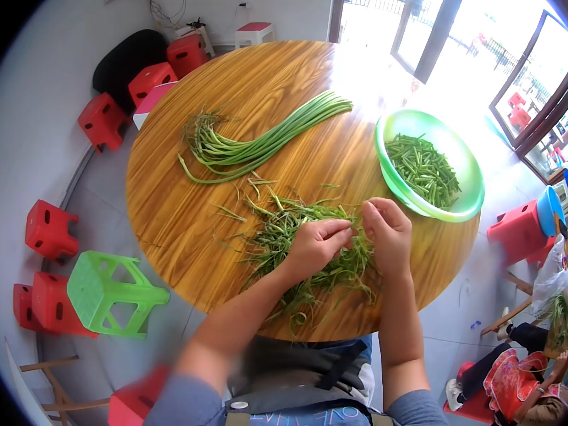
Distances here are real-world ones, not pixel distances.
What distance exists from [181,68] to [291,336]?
1.95 meters

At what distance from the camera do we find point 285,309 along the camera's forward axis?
34.6cm

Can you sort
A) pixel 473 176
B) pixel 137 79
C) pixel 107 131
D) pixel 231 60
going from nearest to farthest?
pixel 473 176, pixel 231 60, pixel 137 79, pixel 107 131

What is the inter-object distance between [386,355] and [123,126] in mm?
2161

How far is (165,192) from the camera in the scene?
0.44 m

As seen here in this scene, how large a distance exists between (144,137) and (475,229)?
0.94 metres

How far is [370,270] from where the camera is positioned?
0.37 metres

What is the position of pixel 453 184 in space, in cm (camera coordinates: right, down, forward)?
(41.8, -7.4, 41.4)

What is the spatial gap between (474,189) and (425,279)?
0.26 meters

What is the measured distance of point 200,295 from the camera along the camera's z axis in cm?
36.0

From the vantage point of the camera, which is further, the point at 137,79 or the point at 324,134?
the point at 137,79

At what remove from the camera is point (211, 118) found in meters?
0.51

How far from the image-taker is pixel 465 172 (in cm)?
40.2

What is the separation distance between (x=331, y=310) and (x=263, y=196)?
251 mm

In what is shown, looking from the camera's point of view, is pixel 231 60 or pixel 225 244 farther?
pixel 231 60

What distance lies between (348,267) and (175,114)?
611 millimetres

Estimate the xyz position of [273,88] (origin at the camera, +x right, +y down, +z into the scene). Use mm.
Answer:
(-36, -375, 577)

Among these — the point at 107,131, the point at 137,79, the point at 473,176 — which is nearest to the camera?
the point at 473,176

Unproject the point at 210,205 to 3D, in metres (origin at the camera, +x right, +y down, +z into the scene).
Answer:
(-0.150, -0.016, 0.427)

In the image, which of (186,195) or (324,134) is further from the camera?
(324,134)

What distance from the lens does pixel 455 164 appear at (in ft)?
1.42

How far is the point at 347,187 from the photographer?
44.1cm

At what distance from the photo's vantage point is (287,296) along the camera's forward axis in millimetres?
355
